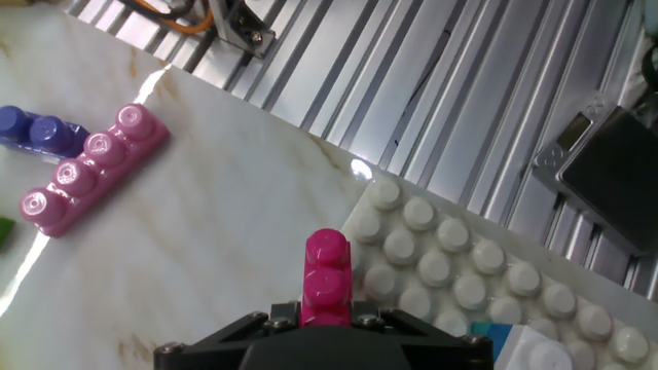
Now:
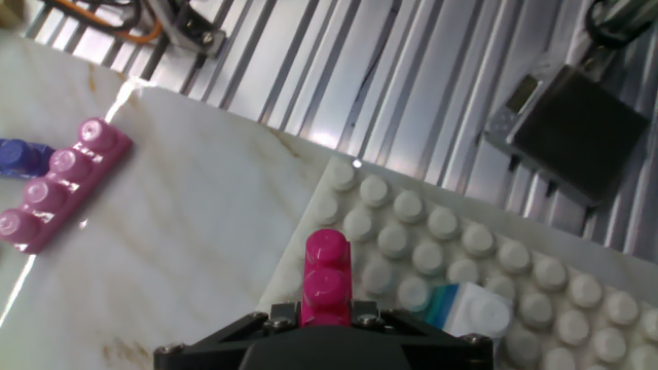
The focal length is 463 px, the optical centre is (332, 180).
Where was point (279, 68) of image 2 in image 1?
[327, 75]
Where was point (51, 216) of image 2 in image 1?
[79, 200]
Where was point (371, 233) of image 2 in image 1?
[412, 258]
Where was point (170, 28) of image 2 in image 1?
[221, 21]
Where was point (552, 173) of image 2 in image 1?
[598, 215]
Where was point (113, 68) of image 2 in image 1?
[156, 55]
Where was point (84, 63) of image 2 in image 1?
[127, 47]
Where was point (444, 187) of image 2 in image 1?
[487, 218]
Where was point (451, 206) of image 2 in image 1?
[496, 239]
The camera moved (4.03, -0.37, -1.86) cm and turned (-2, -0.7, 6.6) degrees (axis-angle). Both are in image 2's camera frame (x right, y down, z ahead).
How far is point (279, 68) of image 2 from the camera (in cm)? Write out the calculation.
Match in image 1: (327, 75)
Lens distortion: small
Without the rotation = (327, 75) rotated by (2, 0.7, -6.6) degrees = (320, 59)
Shift in x = 320 - 279 = 41 px
Pixels from centre = 320 - 332 = -12 px
Depth = (focal length * move right - pixels from centre * move ahead) / shift = (463 * 4.03 - (-12) * (-1.86)) / 41 = (1865.89 - 22.32) / 41 = 1843.57 / 41 = 45.0 cm
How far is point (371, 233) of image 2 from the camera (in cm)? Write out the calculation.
Match in image 1: (412, 258)
Lens distortion: small
Without the rotation = (412, 258) rotated by (2, 0.7, -6.6) degrees = (425, 232)
Shift in x = 425 - 371 = 54 px
Pixels from centre = 425 - 332 = 93 px
Depth = (focal length * move right - pixels from centre * move ahead) / shift = (463 * 4.03 - 93 * (-1.86)) / 54 = (1865.89 - (-172.98)) / 54 = 2038.87 / 54 = 37.8 cm
